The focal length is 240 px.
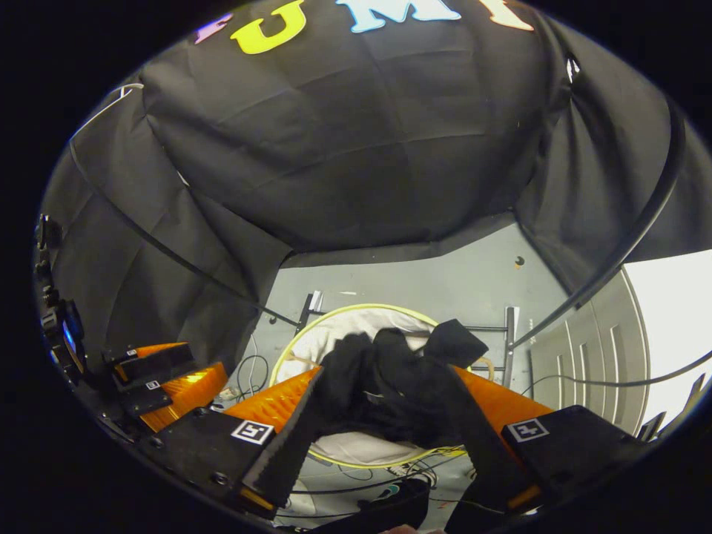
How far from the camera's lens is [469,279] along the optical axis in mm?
953

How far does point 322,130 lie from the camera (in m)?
0.665

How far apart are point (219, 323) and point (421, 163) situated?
1.369 metres

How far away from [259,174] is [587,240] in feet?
4.253

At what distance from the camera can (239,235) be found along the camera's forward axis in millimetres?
1098

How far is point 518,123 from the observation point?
0.502m

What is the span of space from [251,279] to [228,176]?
704mm

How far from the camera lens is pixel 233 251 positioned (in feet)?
3.843

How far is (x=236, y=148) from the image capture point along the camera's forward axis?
714mm

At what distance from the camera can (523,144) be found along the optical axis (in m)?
0.575

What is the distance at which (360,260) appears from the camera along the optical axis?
124.0cm

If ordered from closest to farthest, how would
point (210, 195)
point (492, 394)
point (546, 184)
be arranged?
1. point (492, 394)
2. point (546, 184)
3. point (210, 195)

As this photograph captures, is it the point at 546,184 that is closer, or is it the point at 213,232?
the point at 546,184

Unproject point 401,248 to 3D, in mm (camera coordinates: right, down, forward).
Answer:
(231, -110, 1192)

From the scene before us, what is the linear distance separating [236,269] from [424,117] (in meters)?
1.208

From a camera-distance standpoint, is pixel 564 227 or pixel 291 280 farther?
pixel 291 280

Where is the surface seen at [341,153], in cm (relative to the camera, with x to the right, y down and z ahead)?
(-6.1, -44.3, 73.2)

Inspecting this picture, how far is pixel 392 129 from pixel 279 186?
496mm

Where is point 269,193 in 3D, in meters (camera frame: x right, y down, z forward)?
(-0.367, -0.345, 0.902)

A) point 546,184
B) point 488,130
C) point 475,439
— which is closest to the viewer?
point 475,439

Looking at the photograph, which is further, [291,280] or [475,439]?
[291,280]

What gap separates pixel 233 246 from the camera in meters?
1.148

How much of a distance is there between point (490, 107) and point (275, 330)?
1436 millimetres
